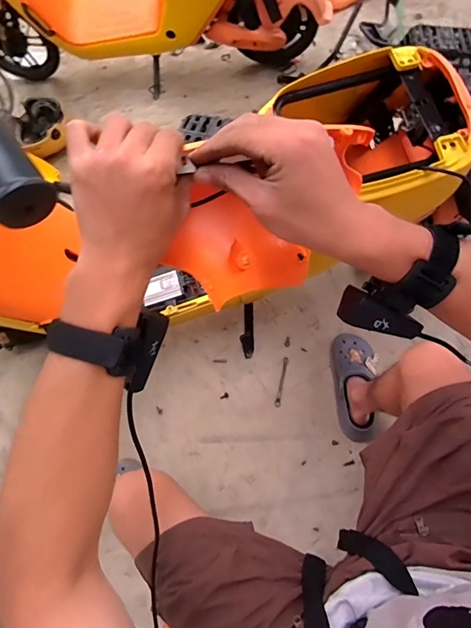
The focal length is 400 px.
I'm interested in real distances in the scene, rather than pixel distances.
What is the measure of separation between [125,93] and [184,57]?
1.240 ft

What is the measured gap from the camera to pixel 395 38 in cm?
196.7

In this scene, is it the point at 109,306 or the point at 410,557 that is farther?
the point at 410,557

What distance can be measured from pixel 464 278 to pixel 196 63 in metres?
2.058

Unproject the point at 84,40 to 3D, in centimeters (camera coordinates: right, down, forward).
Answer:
(-63.9, -116.0, 168.8)

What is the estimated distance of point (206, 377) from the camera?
108.7cm

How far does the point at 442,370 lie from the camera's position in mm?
585

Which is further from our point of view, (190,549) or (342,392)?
(342,392)

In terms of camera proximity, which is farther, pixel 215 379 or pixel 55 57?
pixel 55 57

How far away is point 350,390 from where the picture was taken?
96.9 centimetres

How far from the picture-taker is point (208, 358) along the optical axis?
1.145 m

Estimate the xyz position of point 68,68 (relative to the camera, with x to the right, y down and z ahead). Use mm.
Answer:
(-853, -1258, 2033)

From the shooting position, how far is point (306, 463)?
38.36 inches

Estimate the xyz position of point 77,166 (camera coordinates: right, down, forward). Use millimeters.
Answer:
(-112, -104, 281)

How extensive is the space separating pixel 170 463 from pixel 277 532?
29.8 centimetres

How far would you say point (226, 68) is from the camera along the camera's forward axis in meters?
1.875

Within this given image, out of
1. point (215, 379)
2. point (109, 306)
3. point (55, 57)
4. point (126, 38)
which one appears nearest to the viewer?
point (109, 306)

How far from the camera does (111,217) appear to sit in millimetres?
281

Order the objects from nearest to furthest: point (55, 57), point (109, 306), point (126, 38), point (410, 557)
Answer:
1. point (109, 306)
2. point (410, 557)
3. point (126, 38)
4. point (55, 57)

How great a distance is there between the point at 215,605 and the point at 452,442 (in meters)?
0.362

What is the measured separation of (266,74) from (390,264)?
1.912 m

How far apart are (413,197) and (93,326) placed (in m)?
0.727

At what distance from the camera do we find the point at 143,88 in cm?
184.1
